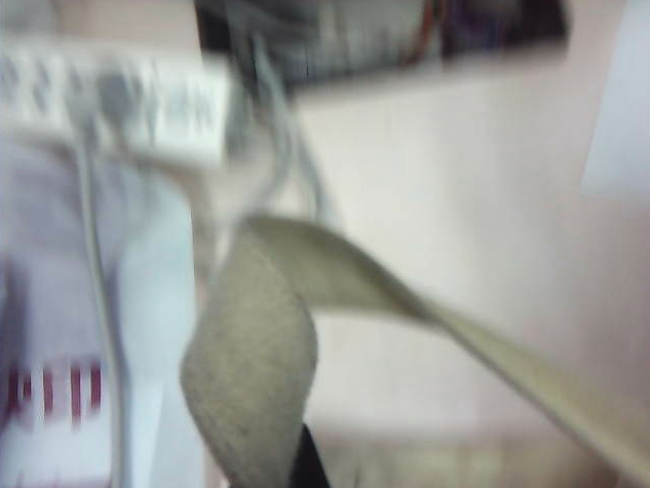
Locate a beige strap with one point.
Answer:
[255,357]

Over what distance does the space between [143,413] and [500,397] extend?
221mm

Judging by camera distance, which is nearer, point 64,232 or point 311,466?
point 311,466

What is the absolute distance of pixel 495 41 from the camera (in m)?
0.334

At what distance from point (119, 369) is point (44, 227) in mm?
103

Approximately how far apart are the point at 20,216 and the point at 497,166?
0.318 metres

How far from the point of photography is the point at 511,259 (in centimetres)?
31.0

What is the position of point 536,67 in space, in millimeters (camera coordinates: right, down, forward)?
(150, -125, 329)

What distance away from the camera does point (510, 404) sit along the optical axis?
28.6 centimetres

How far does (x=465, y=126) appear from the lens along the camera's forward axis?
329mm

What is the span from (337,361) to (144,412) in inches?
4.83

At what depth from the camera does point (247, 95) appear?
339 mm

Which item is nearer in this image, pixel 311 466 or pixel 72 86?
pixel 311 466

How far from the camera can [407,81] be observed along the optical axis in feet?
1.104

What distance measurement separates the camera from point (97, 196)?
1.001ft

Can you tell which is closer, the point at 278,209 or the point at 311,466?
the point at 311,466

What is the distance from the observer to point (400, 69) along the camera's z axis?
0.338 meters

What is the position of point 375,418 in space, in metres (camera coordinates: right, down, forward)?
(0.032, 0.110, 0.293)
